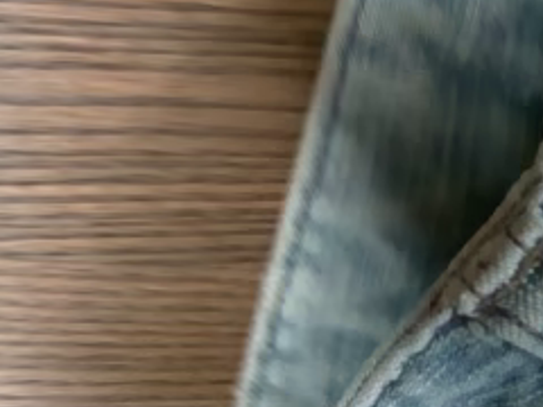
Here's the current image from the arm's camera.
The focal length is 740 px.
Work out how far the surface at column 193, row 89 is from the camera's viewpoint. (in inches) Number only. 4
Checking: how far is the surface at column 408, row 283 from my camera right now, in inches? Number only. 4
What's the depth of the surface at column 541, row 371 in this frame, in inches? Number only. 4
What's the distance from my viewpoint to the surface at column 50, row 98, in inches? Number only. 4
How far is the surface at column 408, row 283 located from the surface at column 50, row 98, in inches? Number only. 2
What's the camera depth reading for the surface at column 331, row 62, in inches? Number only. 4
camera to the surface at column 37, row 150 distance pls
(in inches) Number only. 4
